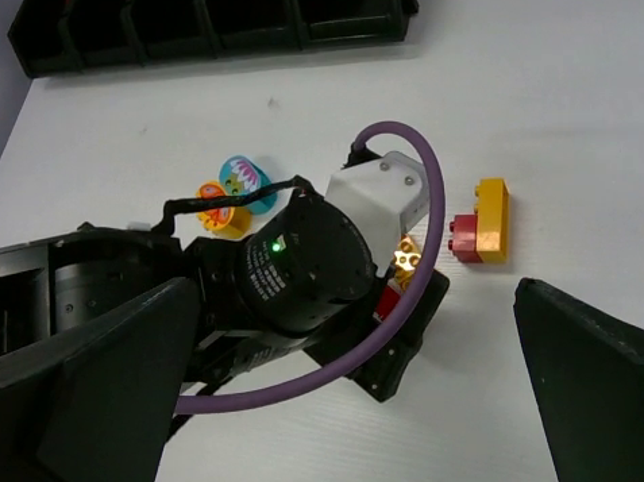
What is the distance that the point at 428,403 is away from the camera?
42.3 centimetres

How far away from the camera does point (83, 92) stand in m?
0.782

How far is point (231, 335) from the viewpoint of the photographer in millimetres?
253

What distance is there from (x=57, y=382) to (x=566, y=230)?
16.01 inches

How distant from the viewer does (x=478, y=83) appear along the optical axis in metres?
0.494

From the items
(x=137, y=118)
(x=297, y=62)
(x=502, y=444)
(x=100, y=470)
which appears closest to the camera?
(x=100, y=470)

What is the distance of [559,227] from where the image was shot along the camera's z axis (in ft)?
1.371

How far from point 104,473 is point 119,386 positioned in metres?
0.015

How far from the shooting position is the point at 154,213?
0.632 m

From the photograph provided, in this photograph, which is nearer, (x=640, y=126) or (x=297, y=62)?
(x=640, y=126)

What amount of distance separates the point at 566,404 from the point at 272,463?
40.0 centimetres

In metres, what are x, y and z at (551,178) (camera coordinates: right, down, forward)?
(0.193, -0.052, 0.433)

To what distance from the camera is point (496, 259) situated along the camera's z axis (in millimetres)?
423

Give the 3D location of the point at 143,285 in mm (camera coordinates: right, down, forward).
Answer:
(-80, 20, 245)

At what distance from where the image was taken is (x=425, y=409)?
1.384 ft

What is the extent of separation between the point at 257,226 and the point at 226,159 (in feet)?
0.333

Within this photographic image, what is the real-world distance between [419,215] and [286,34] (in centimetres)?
34.3

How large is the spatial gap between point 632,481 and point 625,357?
0.064ft

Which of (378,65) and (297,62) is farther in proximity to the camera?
(297,62)

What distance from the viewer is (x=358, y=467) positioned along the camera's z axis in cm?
43.2

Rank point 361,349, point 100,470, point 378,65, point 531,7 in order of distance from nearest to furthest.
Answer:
1. point 100,470
2. point 361,349
3. point 531,7
4. point 378,65

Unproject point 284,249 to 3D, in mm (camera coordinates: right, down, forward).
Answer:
(-16, 3, 227)

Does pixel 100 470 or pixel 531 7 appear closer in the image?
pixel 100 470
